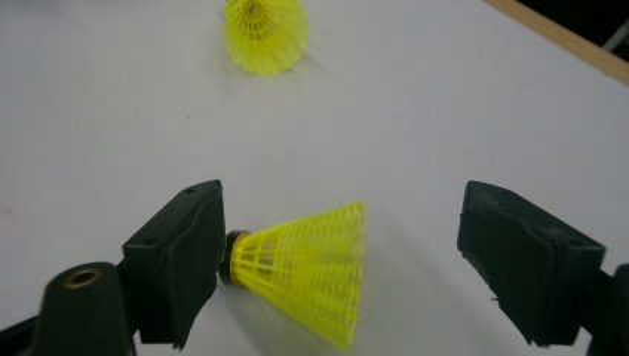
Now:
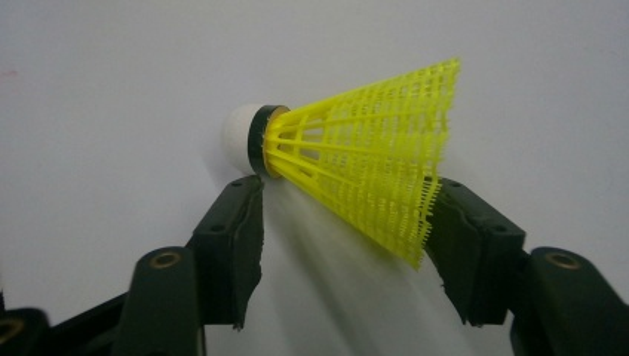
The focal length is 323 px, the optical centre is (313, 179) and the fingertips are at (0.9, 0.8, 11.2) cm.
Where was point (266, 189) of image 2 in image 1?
[230, 294]
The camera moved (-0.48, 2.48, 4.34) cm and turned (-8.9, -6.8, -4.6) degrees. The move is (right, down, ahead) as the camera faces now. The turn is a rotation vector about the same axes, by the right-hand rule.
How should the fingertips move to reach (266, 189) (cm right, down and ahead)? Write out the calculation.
Match in image 1: (230, 294)
Lens distortion: small
With the camera's turn undone = (230, 294) rotated by (8.9, 6.8, 4.6) degrees = (266, 233)
Shift in y = 233 - 189 = 44 px
Pixels from centre = 233 - 179 = 54 px
Depth = (focal length * move down - pixels from centre * move ahead) / shift = (323 * 2.48 - 54 * 4.34) / 44 = (801.04 - 234.36) / 44 = 566.68 / 44 = 12.9 cm
Right of the camera = (x - centre x) * depth / focal length = (266 - 313) * 12.9 / 323 = -1.9 cm
Down from the camera = (y - centre y) * depth / focal length = (189 - 179) * 12.9 / 323 = 0.4 cm
Offset = (right, down, depth) - fingertips = (-1.9, 0.4, 12.9) - (0.9, 0.8, 11.2) = (-2.8, -0.4, 1.7) cm
If I closed now, would that point be between the fingertips? no
